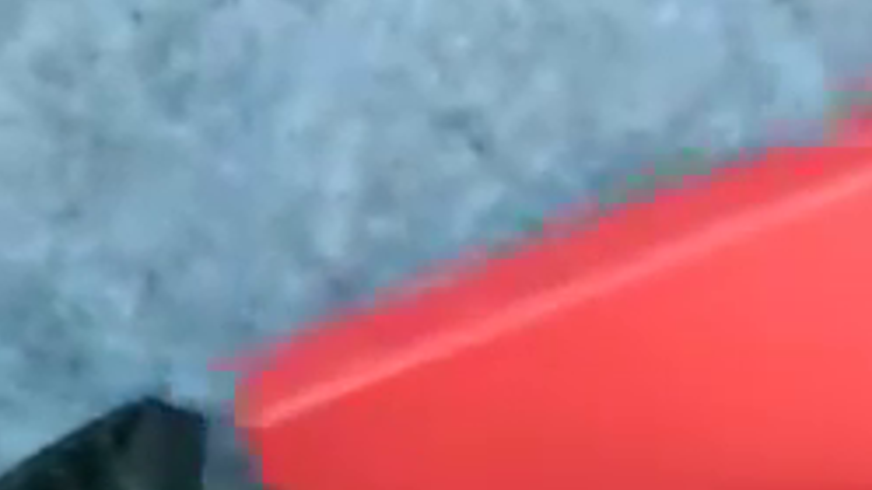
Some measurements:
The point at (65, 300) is 0.0in above the table.
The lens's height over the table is 3.7in.
